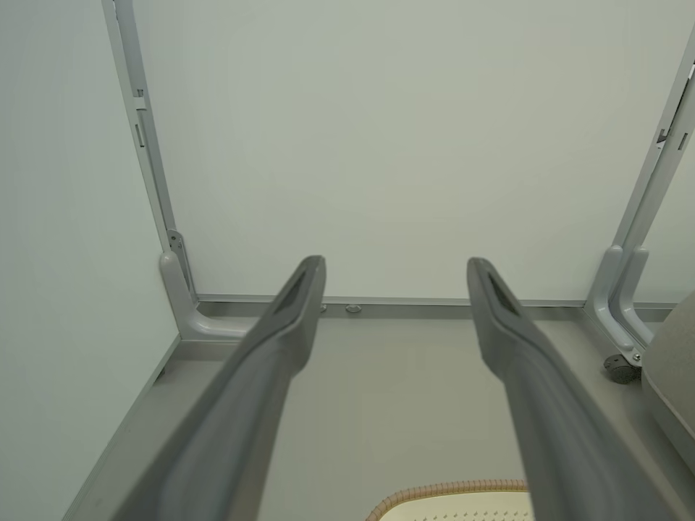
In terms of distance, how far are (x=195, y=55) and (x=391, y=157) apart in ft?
1.157

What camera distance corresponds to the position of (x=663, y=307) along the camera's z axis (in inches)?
30.70

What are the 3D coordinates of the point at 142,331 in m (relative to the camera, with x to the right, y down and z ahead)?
(-0.313, 0.108, 0.579)

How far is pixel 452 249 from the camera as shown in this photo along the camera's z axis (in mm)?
736

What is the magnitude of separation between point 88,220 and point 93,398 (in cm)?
22.6

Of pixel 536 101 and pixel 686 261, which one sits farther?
pixel 686 261

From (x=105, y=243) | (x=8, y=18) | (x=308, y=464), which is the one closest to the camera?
(x=8, y=18)

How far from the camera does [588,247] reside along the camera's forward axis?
2.380 ft

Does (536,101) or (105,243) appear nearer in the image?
(105,243)

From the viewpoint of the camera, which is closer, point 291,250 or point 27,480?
point 27,480

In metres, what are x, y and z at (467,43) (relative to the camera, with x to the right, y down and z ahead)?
(0.193, -0.350, 0.540)

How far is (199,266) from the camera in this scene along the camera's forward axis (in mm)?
766

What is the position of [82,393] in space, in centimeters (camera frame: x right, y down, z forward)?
(-32.2, 16.2, 45.9)

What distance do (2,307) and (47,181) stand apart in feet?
0.432

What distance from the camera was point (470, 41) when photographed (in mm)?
538

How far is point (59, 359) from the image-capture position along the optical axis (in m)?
0.423

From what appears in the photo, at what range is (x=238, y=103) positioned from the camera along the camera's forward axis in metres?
0.598

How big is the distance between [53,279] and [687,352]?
0.843 m

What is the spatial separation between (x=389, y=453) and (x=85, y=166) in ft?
1.908

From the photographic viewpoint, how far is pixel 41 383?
1.312ft

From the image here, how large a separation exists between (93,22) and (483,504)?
2.360 feet

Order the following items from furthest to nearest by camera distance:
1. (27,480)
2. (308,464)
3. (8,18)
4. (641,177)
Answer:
(641,177) > (308,464) > (27,480) > (8,18)

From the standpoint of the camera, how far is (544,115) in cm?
59.0
